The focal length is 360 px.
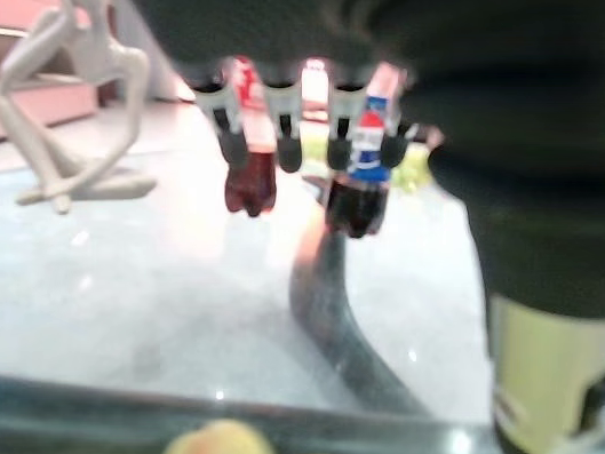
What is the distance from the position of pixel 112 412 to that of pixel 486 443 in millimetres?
161

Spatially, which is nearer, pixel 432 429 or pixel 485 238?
pixel 485 238

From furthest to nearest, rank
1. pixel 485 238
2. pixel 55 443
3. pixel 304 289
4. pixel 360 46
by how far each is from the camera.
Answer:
pixel 304 289 → pixel 55 443 → pixel 360 46 → pixel 485 238

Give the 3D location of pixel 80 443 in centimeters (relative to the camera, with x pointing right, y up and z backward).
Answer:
(-8.1, -7.9, -12.9)

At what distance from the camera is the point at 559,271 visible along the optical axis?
5.4 cm

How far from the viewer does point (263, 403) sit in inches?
6.51

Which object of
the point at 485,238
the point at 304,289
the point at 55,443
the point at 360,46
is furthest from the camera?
the point at 304,289

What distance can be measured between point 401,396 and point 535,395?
12.6 cm

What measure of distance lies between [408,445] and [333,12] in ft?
0.521

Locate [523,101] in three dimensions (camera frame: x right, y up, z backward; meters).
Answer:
(0.028, 0.016, -0.046)

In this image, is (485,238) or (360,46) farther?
(360,46)

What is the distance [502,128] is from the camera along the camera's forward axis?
0.162 feet

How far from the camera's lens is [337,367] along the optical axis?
0.199 metres

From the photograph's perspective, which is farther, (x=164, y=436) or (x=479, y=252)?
(x=164, y=436)

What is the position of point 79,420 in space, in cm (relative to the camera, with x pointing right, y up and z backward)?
(-8.5, -7.4, -13.7)

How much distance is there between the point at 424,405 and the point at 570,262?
0.519ft

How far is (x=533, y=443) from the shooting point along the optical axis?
0.255 feet

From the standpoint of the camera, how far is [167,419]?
0.141 meters

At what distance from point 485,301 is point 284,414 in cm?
11.8

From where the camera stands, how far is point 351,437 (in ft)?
0.472

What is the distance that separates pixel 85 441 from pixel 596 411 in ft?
0.514

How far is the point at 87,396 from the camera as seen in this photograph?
0.147 metres

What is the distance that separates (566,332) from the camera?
0.061 m
